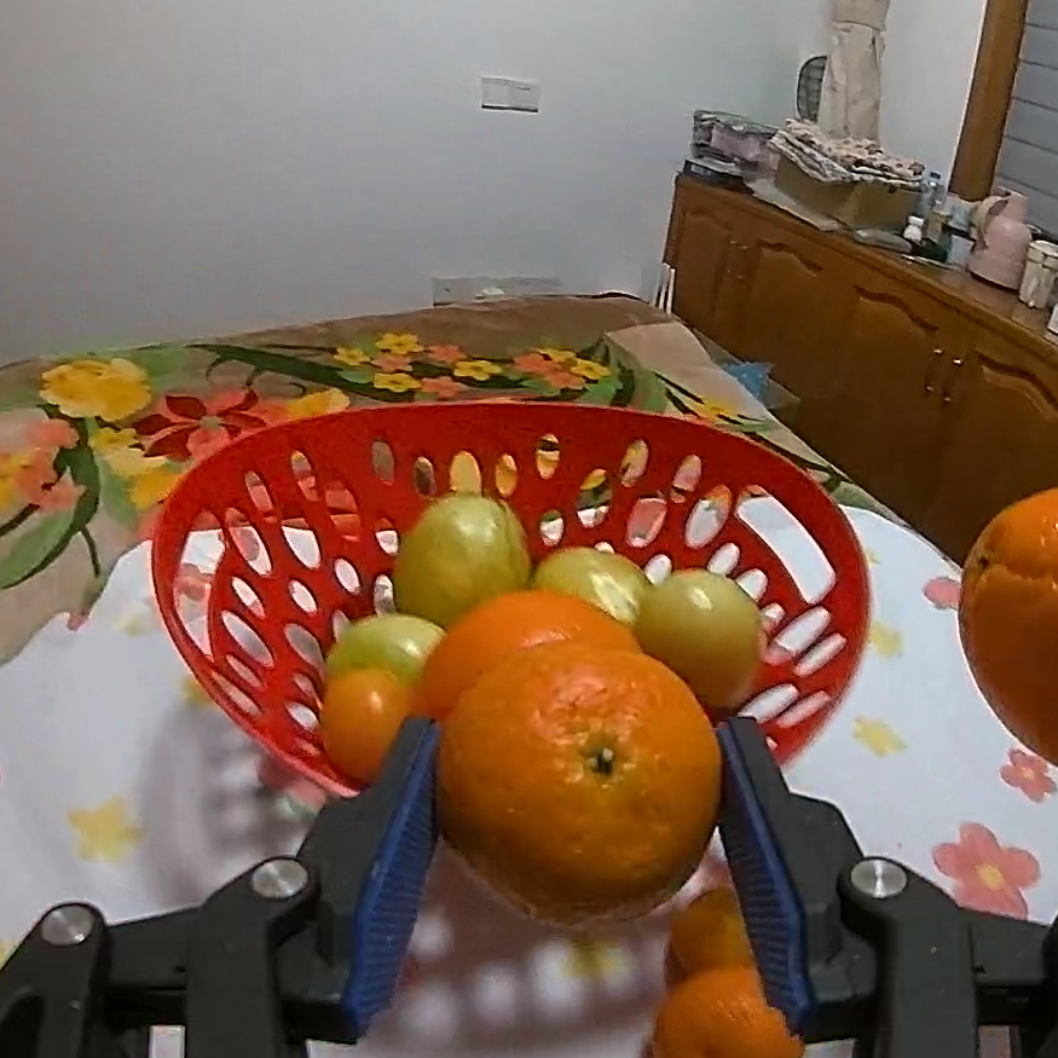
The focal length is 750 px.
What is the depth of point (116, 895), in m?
0.199
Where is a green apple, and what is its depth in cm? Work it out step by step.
Position in the image: (461, 555)
Opposite edges: (393, 590), (520, 523)
Apparent size = sqrt((520 - 393)^2 + (590 - 523)^2) = 144 px
Physical size ≈ 5.8 cm
Depth = focal length * physical size / apparent size = 750 * 5.8 / 144 = 30.2 cm
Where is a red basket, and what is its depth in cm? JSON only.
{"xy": [313, 501], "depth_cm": 29.8}
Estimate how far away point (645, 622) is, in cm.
25.2
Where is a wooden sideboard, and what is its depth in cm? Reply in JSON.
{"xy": [938, 392], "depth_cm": 145.2}
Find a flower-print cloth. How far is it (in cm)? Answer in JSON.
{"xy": [51, 796], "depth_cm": 22.1}
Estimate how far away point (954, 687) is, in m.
0.358
